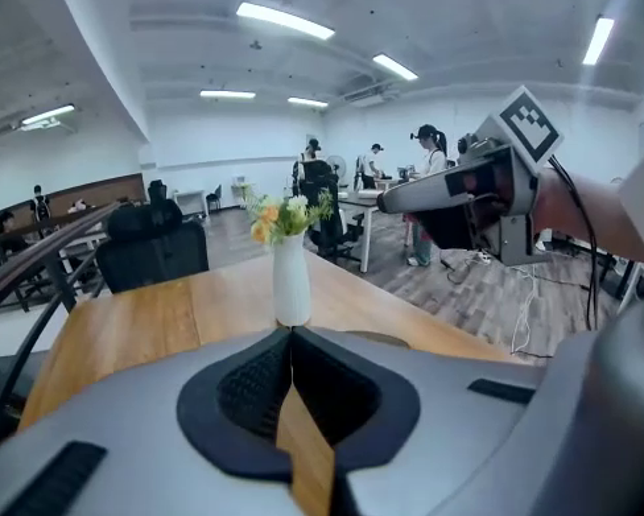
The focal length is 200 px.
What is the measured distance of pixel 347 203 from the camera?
210.6 centimetres

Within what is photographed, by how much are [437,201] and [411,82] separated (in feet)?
18.59

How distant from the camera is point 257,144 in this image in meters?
5.12

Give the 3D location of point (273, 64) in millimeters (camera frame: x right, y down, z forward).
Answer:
(-865, -4187, 3033)

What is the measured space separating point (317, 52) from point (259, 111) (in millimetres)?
2770

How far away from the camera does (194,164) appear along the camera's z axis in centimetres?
426.2

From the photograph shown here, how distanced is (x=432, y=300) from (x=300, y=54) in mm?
4805

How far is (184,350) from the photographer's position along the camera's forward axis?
38.0 cm

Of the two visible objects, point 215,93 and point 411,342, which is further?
point 215,93

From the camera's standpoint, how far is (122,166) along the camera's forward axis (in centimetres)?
305.8

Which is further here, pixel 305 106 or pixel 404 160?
pixel 305 106

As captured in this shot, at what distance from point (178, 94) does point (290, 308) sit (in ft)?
18.99

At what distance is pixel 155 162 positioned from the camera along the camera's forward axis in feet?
11.67

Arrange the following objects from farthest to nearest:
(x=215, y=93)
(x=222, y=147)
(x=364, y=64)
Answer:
(x=222, y=147), (x=364, y=64), (x=215, y=93)

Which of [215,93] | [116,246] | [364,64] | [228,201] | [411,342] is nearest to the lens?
[411,342]

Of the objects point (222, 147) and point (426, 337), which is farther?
point (222, 147)

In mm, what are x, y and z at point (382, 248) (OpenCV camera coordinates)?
(874, -125, 2907)

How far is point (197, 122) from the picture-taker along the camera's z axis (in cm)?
380.6

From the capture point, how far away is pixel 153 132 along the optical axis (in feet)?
10.59

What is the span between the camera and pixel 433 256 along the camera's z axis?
265.1 centimetres

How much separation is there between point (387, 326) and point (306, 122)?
278.40 inches

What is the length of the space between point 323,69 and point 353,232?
172.08 inches

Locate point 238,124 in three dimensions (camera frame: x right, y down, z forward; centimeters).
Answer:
(-226.3, -376.4, 450.4)
